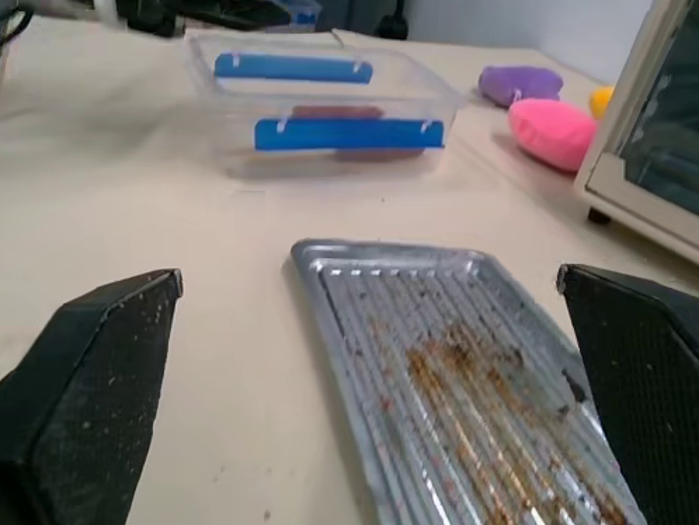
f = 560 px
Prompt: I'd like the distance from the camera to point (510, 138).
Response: approx. 570mm

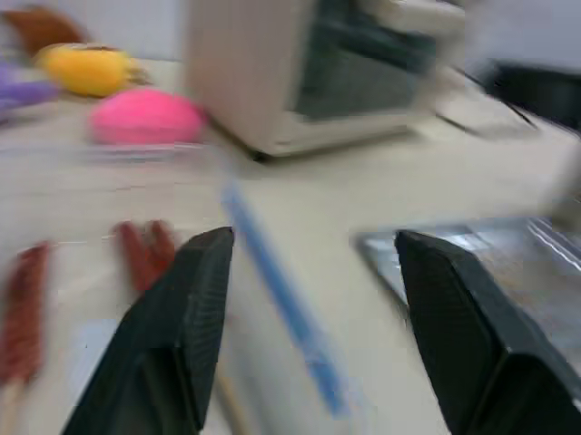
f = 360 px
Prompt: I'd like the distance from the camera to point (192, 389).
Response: approx. 64mm

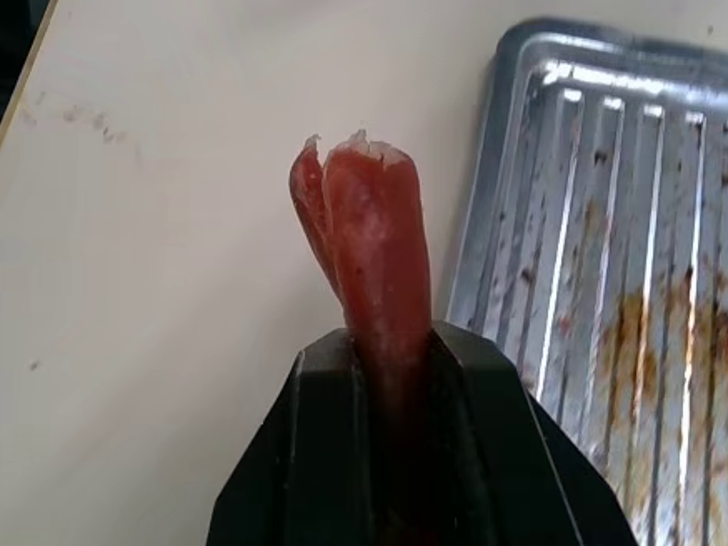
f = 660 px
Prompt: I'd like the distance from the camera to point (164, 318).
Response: approx. 180mm

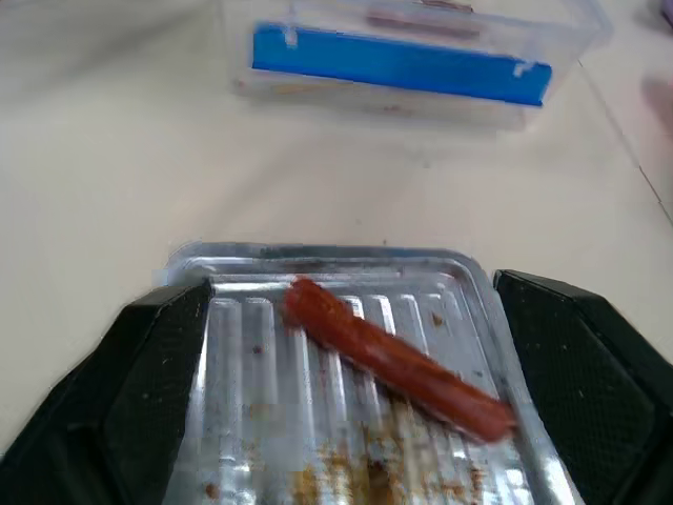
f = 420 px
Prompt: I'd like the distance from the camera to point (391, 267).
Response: approx. 182mm

